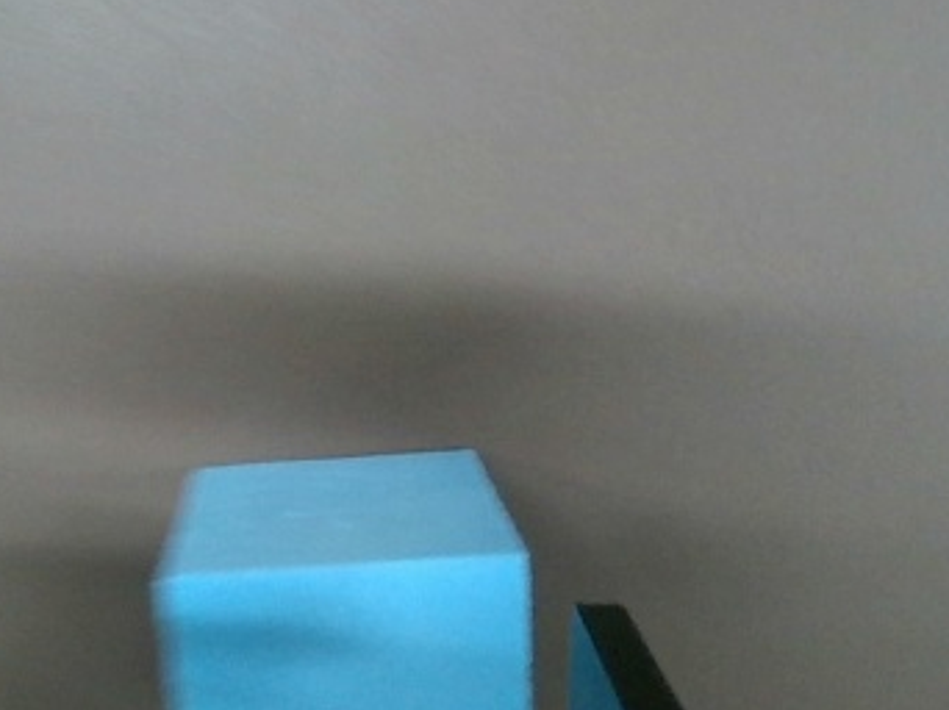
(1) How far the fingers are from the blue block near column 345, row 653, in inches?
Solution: Roughly 0.6 inches
